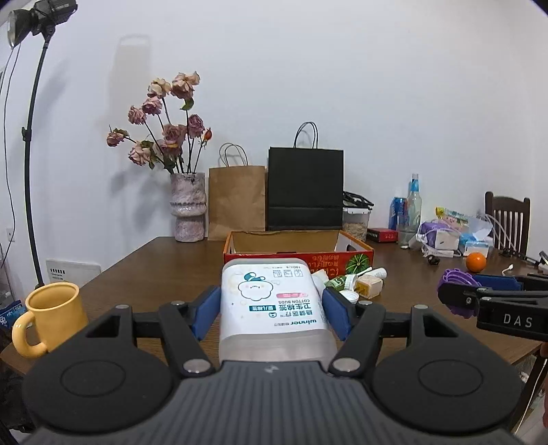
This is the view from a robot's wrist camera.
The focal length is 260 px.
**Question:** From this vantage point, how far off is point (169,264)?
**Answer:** Around 63.2 cm

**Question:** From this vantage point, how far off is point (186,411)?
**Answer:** Around 4.2 cm

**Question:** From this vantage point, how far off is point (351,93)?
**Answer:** Around 86.9 cm

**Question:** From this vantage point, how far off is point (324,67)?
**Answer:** Around 84.5 cm

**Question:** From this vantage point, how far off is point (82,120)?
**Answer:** Around 84.8 cm

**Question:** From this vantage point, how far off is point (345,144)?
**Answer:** Around 91.1 cm

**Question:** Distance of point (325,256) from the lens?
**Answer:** Around 52.4 cm

